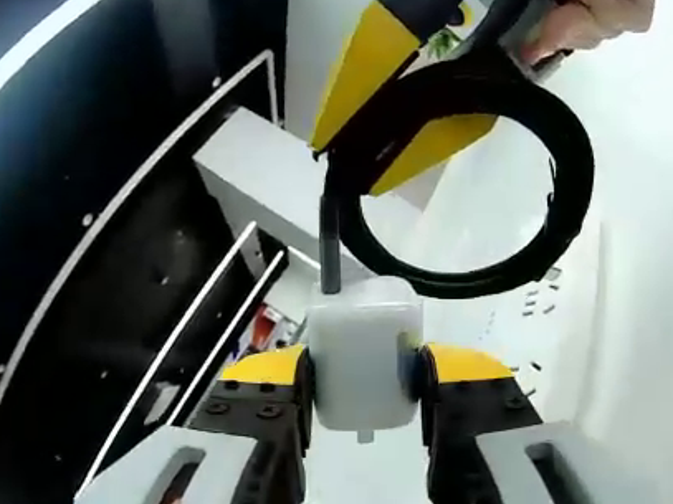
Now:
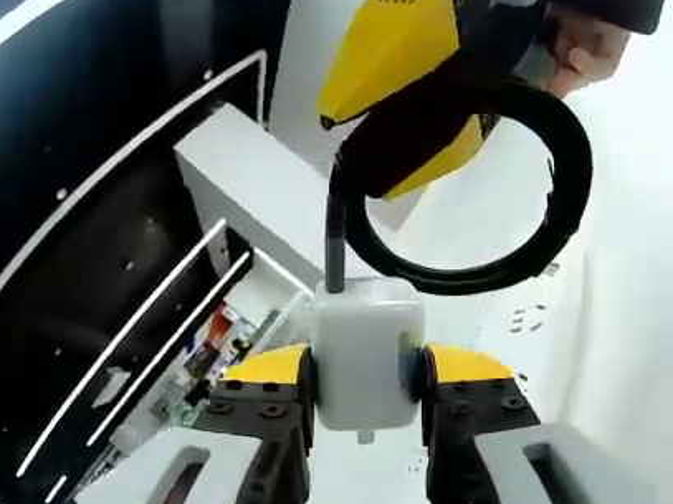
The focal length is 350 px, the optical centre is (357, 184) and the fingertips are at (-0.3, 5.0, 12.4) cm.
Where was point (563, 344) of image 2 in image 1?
[576, 333]
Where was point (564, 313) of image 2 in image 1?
[578, 297]
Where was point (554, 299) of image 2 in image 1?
[568, 281]
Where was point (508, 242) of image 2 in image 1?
[513, 240]
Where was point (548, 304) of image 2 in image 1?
[561, 285]
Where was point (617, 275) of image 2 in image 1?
[633, 257]
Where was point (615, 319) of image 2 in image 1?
[631, 301]
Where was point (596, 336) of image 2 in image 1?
[611, 322]
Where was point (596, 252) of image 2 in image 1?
[612, 220]
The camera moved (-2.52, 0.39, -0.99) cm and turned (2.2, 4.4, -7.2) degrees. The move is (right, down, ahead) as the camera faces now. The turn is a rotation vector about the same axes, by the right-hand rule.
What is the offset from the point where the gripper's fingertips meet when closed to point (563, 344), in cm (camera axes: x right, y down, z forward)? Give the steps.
Match in image 1: (576, 333)
Lens distortion: too large to triangulate
Estimated depth ≈ 16.5 cm
Right of the camera ≈ 12.1 cm
Down from the camera ≈ 9.4 cm
From the fingertips = (right, down, depth) - fingertips = (12.1, 9.4, 16.5) - (-0.3, 5.0, 12.4) = (12.4, 4.4, 4.1) cm
If I closed now, would that point be between the fingertips? no
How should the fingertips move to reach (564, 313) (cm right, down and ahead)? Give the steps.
Match in image 1: (578, 297)
Lens distortion: too large to triangulate
Estimated depth ≈ 18.4 cm
Right of the camera ≈ 13.2 cm
Down from the camera ≈ 8.2 cm
From the fingertips = (right, down, depth) - fingertips = (13.2, 8.2, 18.4) - (-0.3, 5.0, 12.4) = (13.5, 3.2, 6.0) cm
If I closed now, would that point be between the fingertips? no
